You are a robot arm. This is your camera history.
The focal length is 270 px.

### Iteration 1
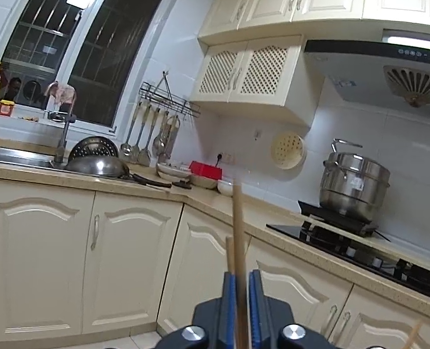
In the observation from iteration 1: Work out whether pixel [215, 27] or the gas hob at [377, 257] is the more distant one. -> Pixel [215, 27].
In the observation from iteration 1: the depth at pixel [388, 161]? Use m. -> Around 1.139 m.

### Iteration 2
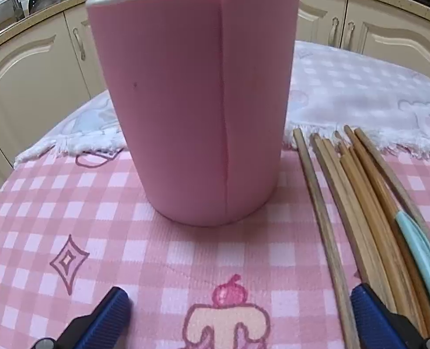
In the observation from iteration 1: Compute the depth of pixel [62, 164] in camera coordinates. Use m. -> Around 1.150 m.
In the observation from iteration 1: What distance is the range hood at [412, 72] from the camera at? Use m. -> Around 0.805 m.
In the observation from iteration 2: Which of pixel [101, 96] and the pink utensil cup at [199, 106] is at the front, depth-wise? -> The pink utensil cup at [199, 106].
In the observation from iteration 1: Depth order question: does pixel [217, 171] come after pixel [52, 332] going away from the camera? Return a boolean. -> True
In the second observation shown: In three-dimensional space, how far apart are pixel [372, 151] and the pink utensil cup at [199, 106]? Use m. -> Around 0.129 m.
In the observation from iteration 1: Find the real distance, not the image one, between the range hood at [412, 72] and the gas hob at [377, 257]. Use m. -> Around 0.734 m.
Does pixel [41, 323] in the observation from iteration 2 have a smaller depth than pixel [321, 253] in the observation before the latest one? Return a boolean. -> True
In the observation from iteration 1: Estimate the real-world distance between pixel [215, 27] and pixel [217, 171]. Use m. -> Around 0.967 m.
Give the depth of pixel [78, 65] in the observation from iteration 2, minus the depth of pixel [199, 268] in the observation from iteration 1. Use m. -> -0.194 m.
